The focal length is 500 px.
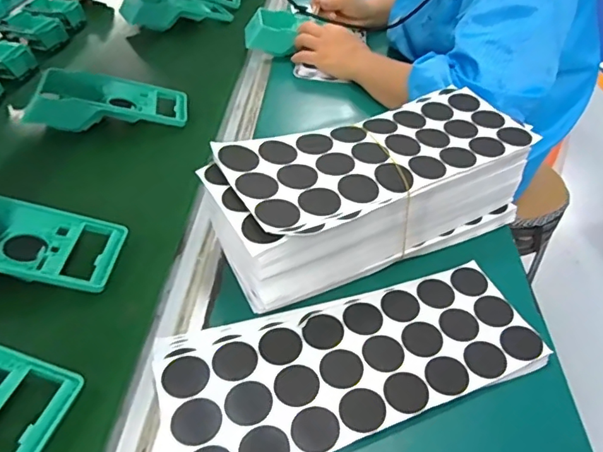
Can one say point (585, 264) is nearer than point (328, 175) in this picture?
No

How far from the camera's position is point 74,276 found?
0.469 m

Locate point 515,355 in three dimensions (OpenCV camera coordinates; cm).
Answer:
(17.7, 10.7, 40.0)

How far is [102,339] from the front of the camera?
42.1cm

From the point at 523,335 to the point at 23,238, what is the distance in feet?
1.525

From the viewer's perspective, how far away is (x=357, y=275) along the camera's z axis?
0.464 metres

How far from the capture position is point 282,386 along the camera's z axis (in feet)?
1.268

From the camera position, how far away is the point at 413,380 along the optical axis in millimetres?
388

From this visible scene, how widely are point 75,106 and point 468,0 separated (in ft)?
1.759

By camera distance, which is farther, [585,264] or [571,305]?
[585,264]

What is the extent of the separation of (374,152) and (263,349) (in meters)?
0.198

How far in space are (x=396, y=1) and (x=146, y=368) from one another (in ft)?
2.574

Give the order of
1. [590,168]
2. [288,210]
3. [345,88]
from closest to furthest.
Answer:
1. [288,210]
2. [345,88]
3. [590,168]

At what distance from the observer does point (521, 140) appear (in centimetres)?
47.5

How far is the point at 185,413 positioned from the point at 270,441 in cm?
6.5

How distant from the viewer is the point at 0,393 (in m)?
0.383

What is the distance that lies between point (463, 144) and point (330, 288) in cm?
19.1

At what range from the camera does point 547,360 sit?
1.308 ft

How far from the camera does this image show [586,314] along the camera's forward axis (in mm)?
1335

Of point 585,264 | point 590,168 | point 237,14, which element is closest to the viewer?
point 237,14

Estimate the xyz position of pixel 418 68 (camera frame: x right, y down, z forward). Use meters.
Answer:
(0.159, -0.213, 0.661)

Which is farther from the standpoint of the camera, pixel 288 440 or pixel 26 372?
pixel 26 372

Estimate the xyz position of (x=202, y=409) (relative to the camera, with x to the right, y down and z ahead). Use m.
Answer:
(-0.070, 0.132, 0.371)
